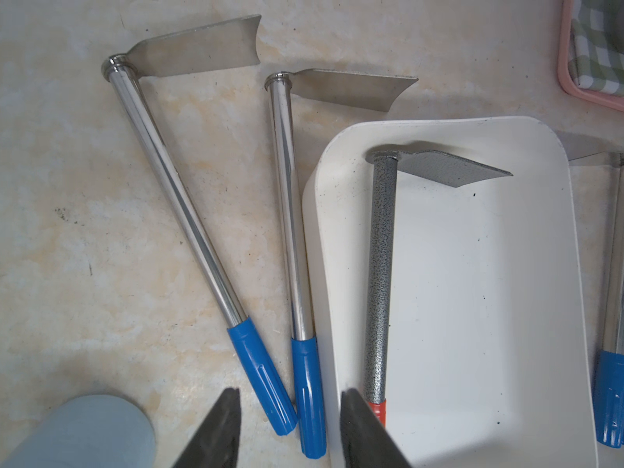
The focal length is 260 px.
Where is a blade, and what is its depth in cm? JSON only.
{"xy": [218, 46], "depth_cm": 23.4}
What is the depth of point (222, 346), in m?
0.26
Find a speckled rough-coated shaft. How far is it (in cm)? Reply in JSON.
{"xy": [384, 161], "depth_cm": 24.6}
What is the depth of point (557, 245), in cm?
26.2
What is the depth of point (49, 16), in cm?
23.5
